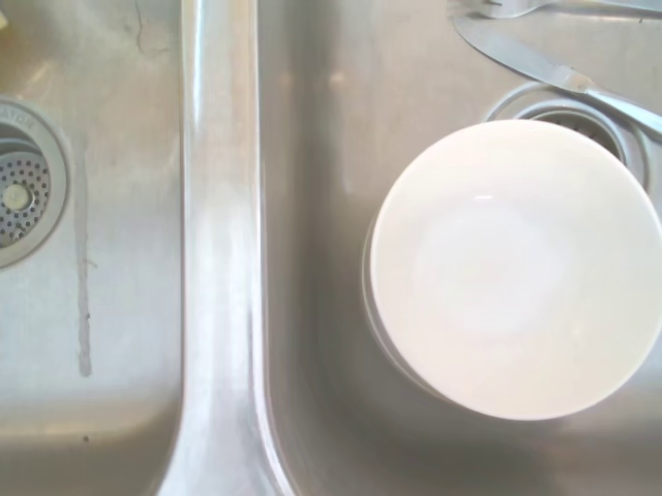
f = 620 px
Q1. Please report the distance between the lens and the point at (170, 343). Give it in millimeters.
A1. 382 mm

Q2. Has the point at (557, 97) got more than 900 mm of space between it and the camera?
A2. Nope

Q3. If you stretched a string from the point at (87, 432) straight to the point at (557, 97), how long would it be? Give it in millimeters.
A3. 352 mm

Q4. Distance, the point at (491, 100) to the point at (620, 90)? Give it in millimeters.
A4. 80 mm

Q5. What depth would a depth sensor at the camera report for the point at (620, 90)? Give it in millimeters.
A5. 388 mm

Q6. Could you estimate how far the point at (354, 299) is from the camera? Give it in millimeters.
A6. 375 mm

